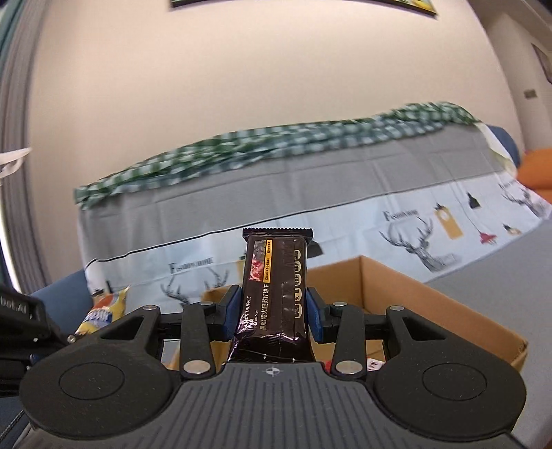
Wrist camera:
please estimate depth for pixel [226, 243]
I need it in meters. 0.671 meters.
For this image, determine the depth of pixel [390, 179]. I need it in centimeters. 72.5 centimeters.
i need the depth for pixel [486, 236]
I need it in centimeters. 60.1 centimeters.
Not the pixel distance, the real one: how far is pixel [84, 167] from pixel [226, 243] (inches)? 27.0 inches.
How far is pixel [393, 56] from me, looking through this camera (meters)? 0.899 meters.
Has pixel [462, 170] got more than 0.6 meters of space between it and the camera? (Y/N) Y.
